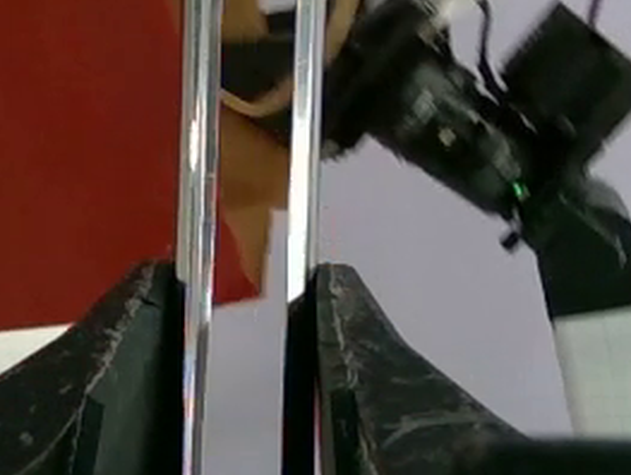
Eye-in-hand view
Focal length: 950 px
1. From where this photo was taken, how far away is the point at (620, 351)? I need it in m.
0.545 meters.
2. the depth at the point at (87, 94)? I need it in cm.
That's 38.1 centimeters.
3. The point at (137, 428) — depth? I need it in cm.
It's roughly 11.0 centimeters from the lens.
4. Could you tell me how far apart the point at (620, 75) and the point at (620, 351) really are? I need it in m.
That's roughly 0.156 meters.
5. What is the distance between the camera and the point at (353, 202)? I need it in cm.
92.2 centimeters or so.
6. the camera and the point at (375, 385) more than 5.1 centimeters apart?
Yes.
